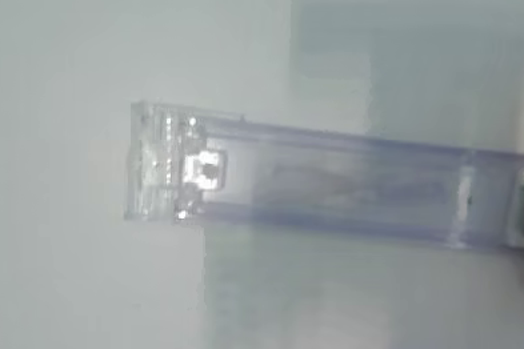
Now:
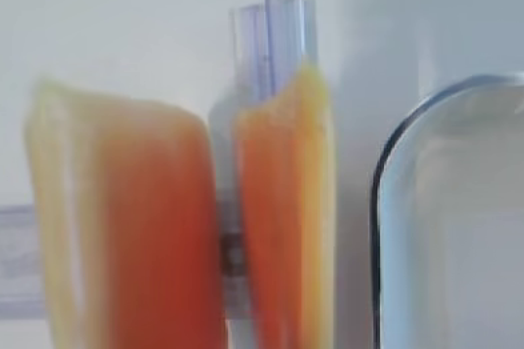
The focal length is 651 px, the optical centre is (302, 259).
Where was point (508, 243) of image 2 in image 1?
out of view
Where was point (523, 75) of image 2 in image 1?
out of view
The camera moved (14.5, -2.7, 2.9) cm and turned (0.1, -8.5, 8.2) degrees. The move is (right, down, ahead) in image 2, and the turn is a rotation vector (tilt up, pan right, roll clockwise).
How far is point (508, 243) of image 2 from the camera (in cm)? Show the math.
In image 1: out of view, so can't triangulate
Depth by eye ≈ 18.6 cm
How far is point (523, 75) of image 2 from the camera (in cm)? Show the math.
In image 1: out of view, so can't triangulate
Depth by eye ≈ 17.3 cm
